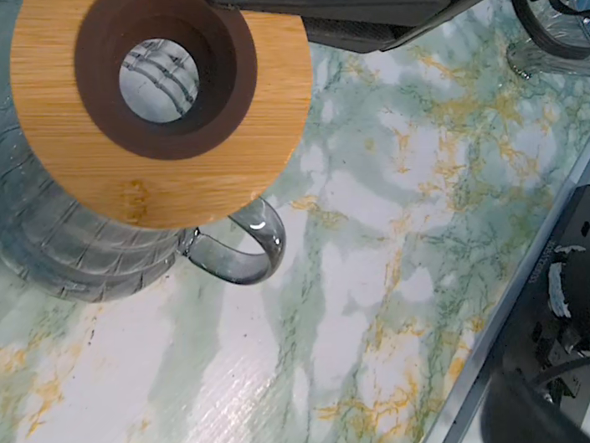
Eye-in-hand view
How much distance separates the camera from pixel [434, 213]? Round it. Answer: Its depth is about 0.41 metres.
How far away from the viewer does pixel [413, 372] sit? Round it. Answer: Maybe 0.37 metres.
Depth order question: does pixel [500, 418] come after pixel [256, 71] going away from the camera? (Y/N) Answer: N
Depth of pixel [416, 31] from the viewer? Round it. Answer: Roughly 0.21 metres.
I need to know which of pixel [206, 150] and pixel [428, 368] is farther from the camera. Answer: That's pixel [428, 368].
